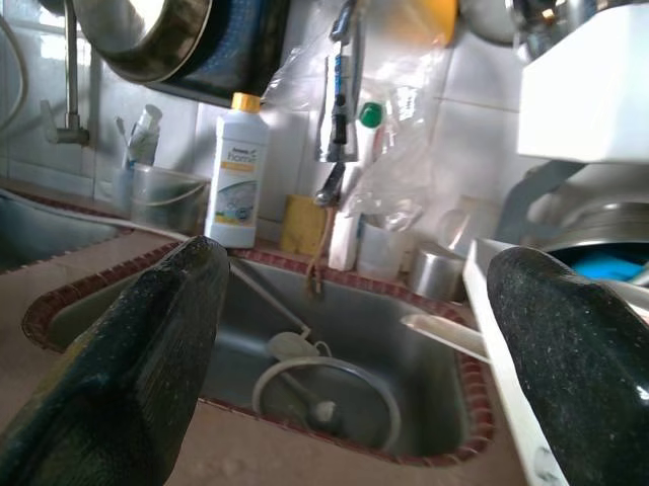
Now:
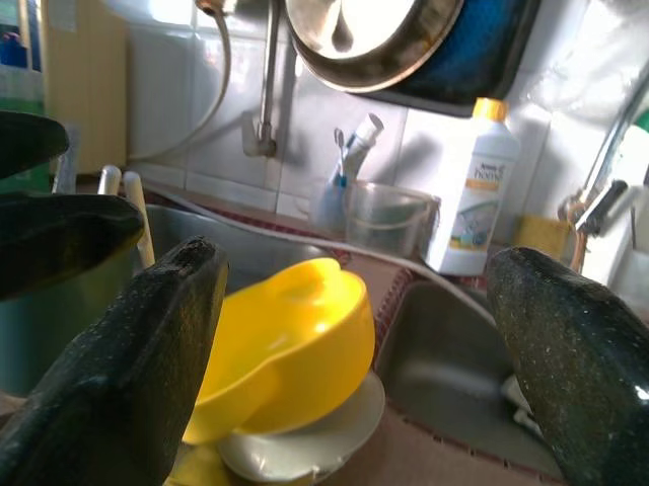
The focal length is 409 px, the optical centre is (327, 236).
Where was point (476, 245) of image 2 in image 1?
[240, 220]
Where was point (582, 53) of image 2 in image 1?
[325, 56]
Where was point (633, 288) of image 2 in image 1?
[368, 254]
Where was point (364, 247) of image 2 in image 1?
[144, 223]
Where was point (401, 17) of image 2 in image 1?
[156, 18]
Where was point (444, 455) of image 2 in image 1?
[38, 360]
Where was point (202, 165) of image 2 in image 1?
[22, 153]
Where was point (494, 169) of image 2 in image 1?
[246, 153]
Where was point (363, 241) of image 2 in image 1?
[146, 219]
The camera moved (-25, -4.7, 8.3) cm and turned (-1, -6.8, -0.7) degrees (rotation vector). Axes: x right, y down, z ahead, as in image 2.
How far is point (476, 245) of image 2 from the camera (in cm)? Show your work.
Same point in image 1: (240, 220)
Lens distortion: small
Without the rotation = (240, 220) rotated by (1, 6.8, 0.7) degrees = (290, 212)
Parallax in x = 290 - 476 = -186 px
Pixels from centre = 290 - 327 = -37 px
Depth = (focal length × move right - pixels from centre × move ahead) / parallax = (409 × (-25) - (-37) × 8.3) / (-186) = (-10225 - (-307.1)) / (-186) = -9917.9 / (-186) = 53.3 cm
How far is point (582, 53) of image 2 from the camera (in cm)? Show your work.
Same point in image 1: (325, 56)
Lens distortion: small
Without the rotation = (325, 56) rotated by (1, 6.8, 0.7) degrees = (376, 46)
Parallax in x = 376 - 582 = -206 px
Pixels from centre = 376 - 327 = 49 px
Depth = (focal length × move right - pixels from centre × move ahead) / parallax = (409 × (-25) - 49 × 8.3) / (-206) = (-10225 - 406.7) / (-206) = -10631.7 / (-206) = 51.6 cm
